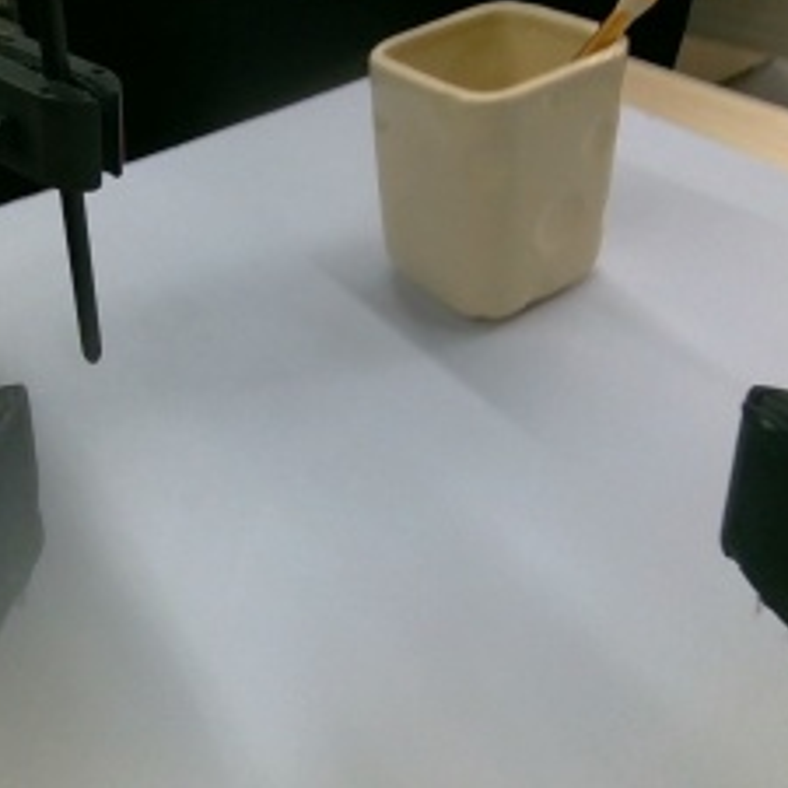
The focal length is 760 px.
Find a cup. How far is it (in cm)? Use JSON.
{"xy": [492, 113], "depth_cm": 27.2}
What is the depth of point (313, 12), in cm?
86.3
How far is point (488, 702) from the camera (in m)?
0.22
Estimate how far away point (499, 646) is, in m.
0.23
